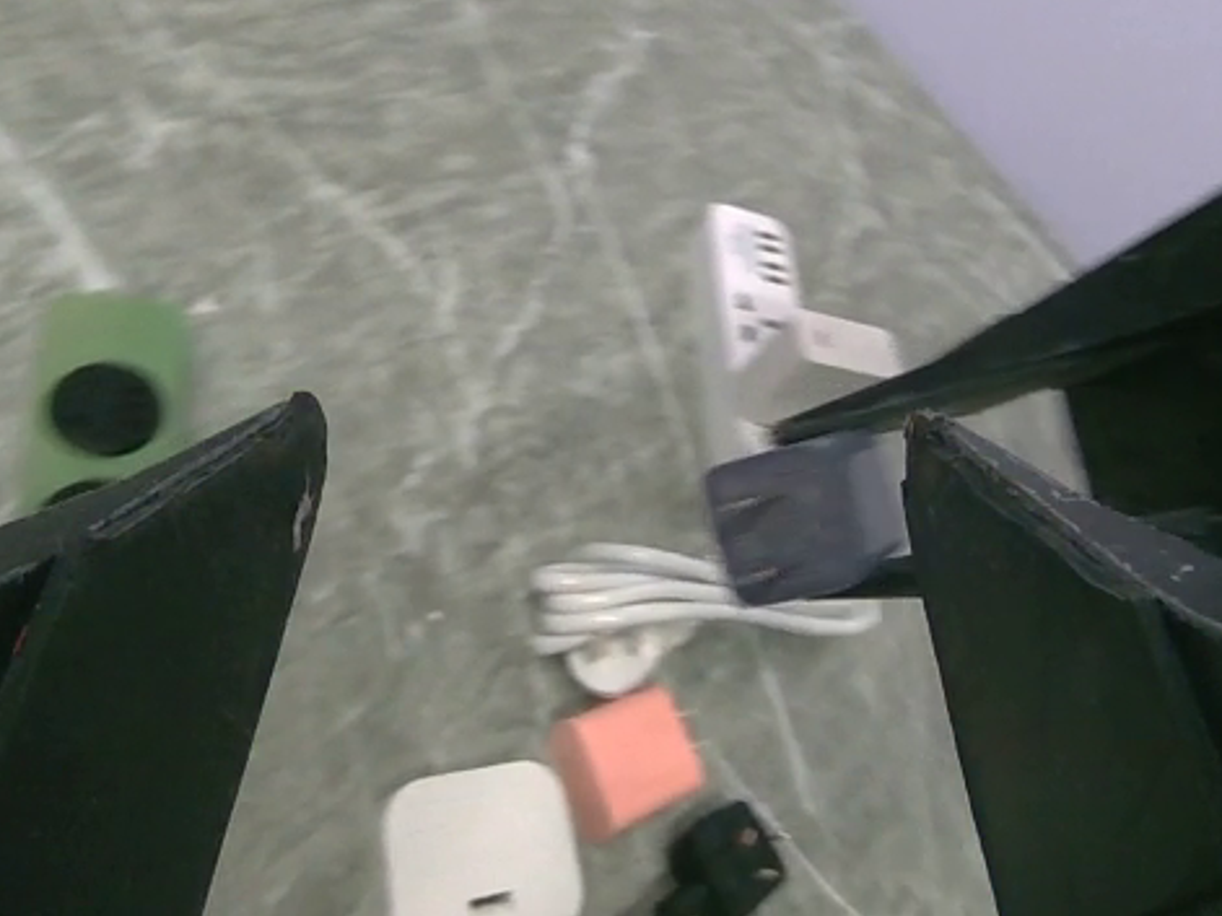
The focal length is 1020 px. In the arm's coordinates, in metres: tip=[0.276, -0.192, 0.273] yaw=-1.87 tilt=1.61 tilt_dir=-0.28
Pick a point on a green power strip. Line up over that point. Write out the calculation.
Green power strip: at (115, 354)
Where the gripper would land: (272, 847)
Gap right in the image ≈ -0.098 m
Gap up in the image ≈ 0.139 m
Image right, in the arm's axes = (cos(yaw), sin(yaw)) = (cos(-1.87), sin(-1.87)) = (-0.295, -0.956)
Image up, in the arm's axes = (-sin(yaw), cos(yaw)) = (0.956, -0.295)
Move = gap right · image right + gap up · image up = -0.098 · (-0.295, -0.956) + 0.139 · (0.956, -0.295) = (0.162, 0.053) m
Goal = tip + move = (0.276, -0.192) + (0.162, 0.053) = (0.438, -0.139) m
Length of the move = √(0.162² + 0.053²) = 0.170 m
Lined up to begin with (within 0.02 m)? 0.170 ≥ 0.02, so no
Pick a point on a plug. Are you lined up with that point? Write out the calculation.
Plug: at (725, 862)
Where the gripper would land: (272, 847)
Gap right in the image ≈ 0.154 m
Gap up in the image ≈ 0.010 m
Image right, in the arm's axes = (cos(yaw), sin(yaw)) = (cos(-1.87), sin(-1.87)) = (-0.295, -0.956)
Image up, in the arm's axes = (-sin(yaw), cos(yaw)) = (0.956, -0.295)
Move = gap right · image right + gap up · image up = 0.154 · (-0.295, -0.956) + 0.010 · (0.956, -0.295) = (-0.036, -0.150) m
Goal = tip + move = (0.276, -0.192) + (-0.036, -0.150) = (0.240, -0.342) m
Length of the move = √((-0.036)² + (-0.150)²) = 0.154 m
Lined up (within 0.02 m)? 0.154 ≥ 0.02, so no
